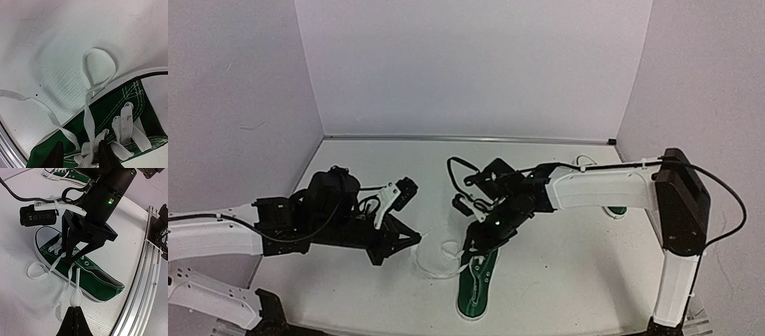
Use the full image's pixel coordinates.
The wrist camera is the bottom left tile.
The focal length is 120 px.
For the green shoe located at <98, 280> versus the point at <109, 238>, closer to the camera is the point at <109, 238>.
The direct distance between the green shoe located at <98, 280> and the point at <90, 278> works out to 0.017 m.
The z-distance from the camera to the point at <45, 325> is 0.220 m.
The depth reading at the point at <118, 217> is 0.474 m.
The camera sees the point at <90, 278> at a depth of 0.256 m.
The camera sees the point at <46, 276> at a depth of 0.277 m.
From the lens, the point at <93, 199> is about 0.166 m away.
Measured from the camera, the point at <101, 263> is 0.339 m away.
